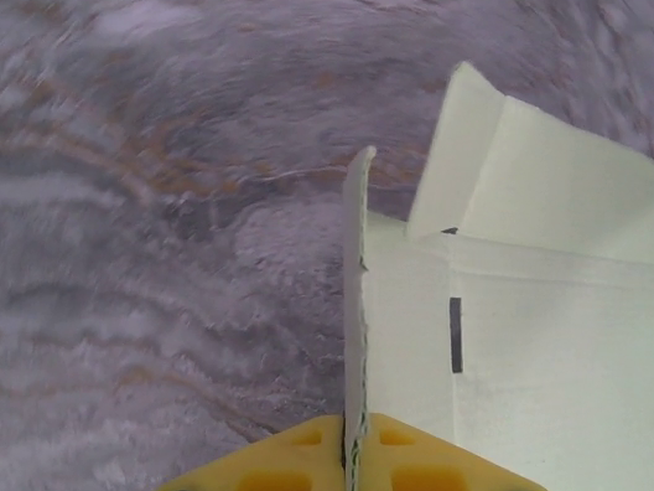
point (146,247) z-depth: 0.19 meters
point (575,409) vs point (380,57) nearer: point (575,409)
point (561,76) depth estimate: 0.23 meters
